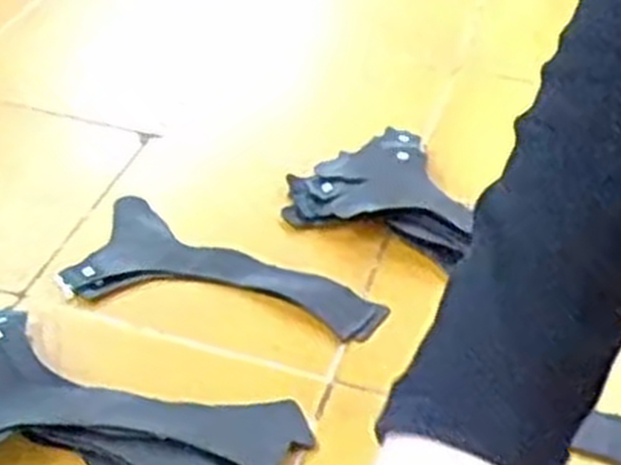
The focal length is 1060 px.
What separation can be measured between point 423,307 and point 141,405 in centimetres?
19.7

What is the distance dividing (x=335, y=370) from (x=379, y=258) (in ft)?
0.350

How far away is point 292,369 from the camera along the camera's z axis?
0.620 meters

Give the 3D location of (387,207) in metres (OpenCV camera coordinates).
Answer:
(0.052, -0.017, 0.719)

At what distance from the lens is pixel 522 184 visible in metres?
0.331

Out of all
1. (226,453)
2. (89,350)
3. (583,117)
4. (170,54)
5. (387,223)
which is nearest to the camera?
(583,117)

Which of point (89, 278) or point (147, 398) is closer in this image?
point (147, 398)

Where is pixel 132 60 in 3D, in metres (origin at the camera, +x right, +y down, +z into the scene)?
(-0.285, -0.275, 1.681)

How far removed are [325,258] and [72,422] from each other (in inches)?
8.41

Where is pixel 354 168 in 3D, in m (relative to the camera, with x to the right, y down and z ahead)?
(0.031, -0.045, 0.749)

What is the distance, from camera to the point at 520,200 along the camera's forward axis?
0.328 metres

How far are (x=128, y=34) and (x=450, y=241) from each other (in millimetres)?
1054

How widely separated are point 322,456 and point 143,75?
1.259 metres

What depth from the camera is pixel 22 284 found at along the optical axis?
661 mm

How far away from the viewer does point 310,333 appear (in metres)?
0.642

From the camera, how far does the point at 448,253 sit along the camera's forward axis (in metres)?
0.707

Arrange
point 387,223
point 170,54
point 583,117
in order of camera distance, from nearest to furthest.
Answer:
point 583,117 < point 387,223 < point 170,54

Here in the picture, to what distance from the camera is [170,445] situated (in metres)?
0.549

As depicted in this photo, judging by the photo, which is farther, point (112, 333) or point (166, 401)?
point (112, 333)

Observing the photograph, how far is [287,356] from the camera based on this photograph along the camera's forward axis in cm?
62.8

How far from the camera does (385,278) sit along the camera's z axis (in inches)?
27.22

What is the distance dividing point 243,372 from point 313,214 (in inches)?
5.86
